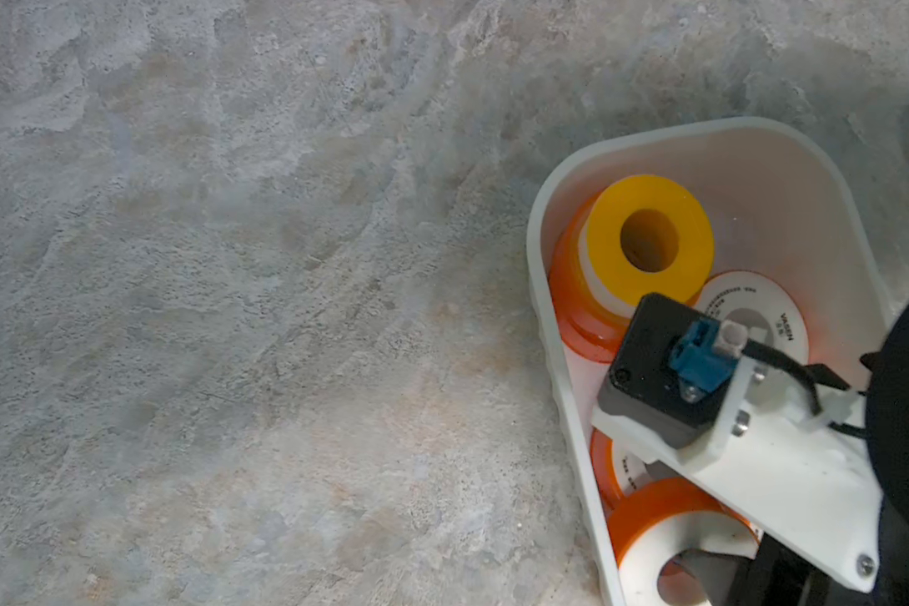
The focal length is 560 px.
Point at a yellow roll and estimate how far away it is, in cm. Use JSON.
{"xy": [647, 229], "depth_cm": 26.1}
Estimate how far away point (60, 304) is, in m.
0.283
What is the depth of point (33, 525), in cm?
26.5
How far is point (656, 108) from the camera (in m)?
0.343
